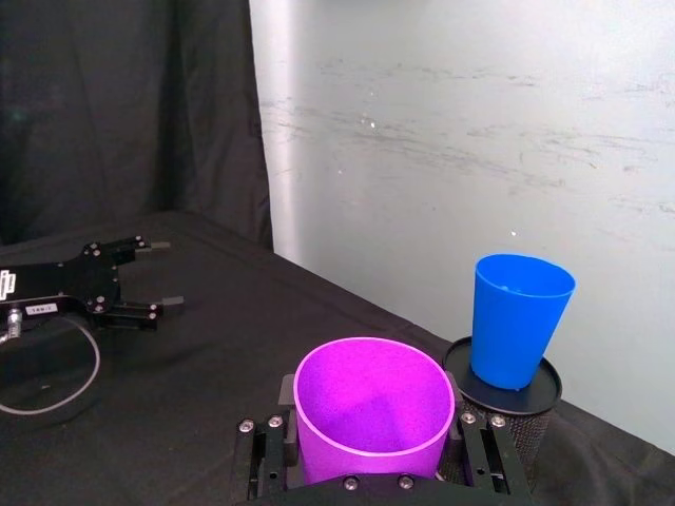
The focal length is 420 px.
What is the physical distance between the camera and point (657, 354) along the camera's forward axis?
607 mm

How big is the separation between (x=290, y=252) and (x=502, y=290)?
919 millimetres

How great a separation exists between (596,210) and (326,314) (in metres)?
0.424

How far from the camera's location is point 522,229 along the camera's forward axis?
68.9 centimetres

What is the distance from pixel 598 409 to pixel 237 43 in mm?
962

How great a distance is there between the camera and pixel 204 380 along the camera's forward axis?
1.392 ft

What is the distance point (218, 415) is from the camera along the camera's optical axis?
38.2 centimetres

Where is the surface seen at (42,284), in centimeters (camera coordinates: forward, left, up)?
(35.1, 25.0, -2.6)

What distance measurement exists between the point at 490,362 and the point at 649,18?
50.5cm

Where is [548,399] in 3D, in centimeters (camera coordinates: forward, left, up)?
(28.3, -14.6, -10.0)

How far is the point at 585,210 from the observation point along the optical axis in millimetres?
614

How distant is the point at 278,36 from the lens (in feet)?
3.029

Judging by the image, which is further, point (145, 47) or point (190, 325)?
point (145, 47)

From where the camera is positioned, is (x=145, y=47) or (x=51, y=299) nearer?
(x=51, y=299)

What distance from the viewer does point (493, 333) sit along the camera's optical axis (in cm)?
27.6

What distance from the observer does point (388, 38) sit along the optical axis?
2.466ft

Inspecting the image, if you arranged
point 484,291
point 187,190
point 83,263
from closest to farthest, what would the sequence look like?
point 484,291, point 83,263, point 187,190

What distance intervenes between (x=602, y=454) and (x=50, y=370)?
53.2cm

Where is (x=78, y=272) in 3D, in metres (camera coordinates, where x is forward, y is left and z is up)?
(0.369, 0.231, -0.017)

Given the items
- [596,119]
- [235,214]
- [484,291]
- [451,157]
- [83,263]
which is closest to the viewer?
[484,291]

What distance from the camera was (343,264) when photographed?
1.021 meters

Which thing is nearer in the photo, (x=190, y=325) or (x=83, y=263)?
(x=83, y=263)

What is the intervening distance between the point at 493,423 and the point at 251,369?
0.341 metres
